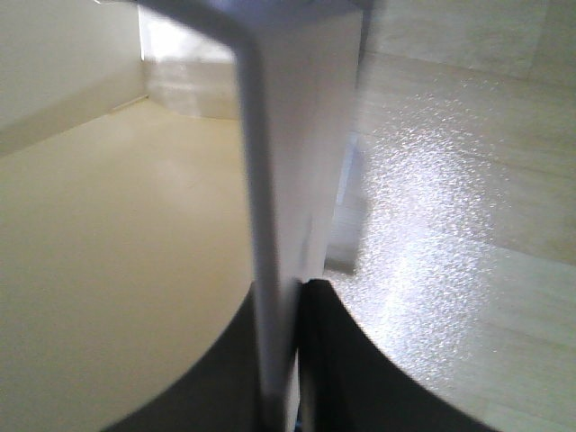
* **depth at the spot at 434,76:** 58.5 cm.
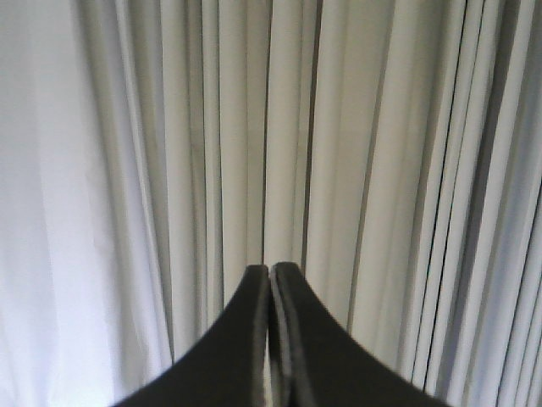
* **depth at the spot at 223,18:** 88.5 cm.
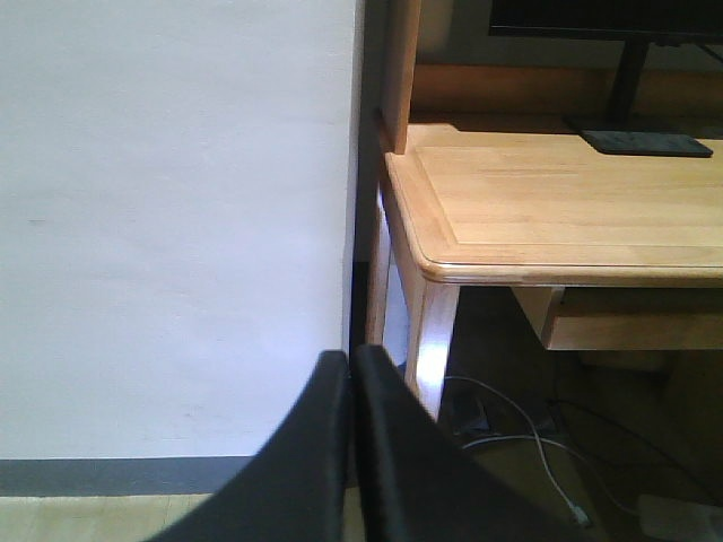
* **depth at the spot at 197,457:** 106.4 cm.
